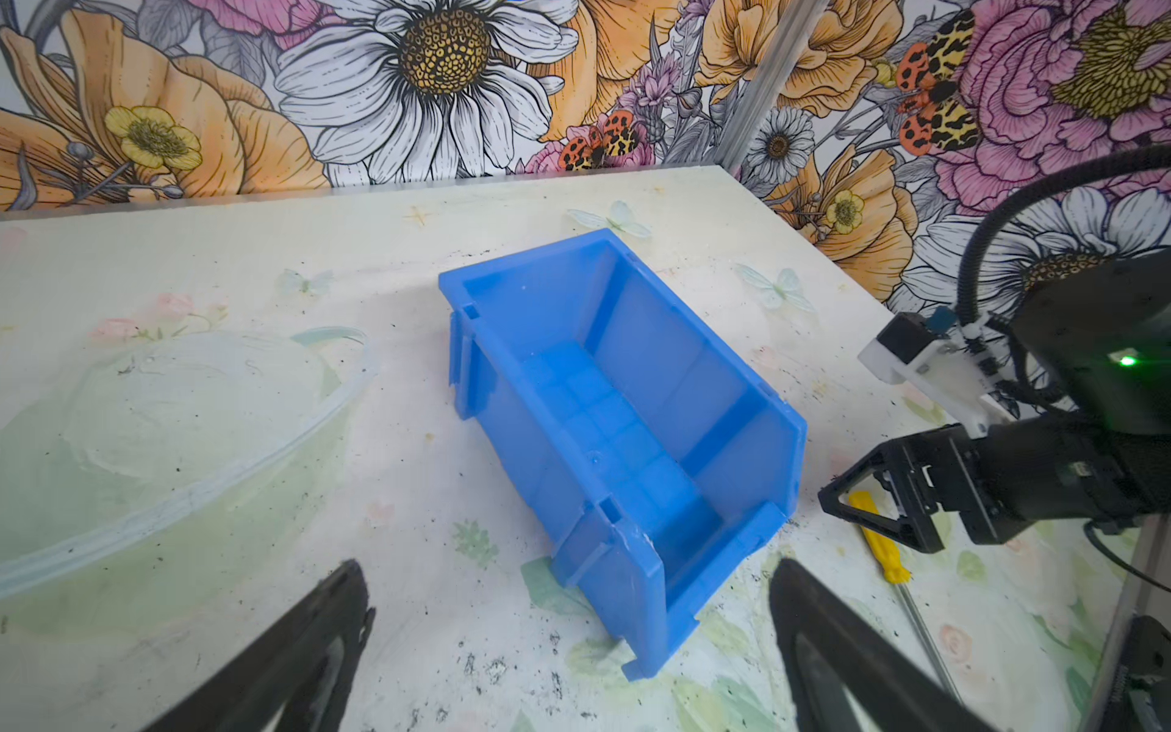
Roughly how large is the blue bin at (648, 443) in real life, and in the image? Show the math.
Real size ≈ 24.6 cm
Opposite edges: (506, 256), (732, 572)
Size in the image = √((732 − 506)² + (572 − 256)²) = 388 px
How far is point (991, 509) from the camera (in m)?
0.251
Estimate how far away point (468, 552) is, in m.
0.276
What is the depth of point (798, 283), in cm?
58.6
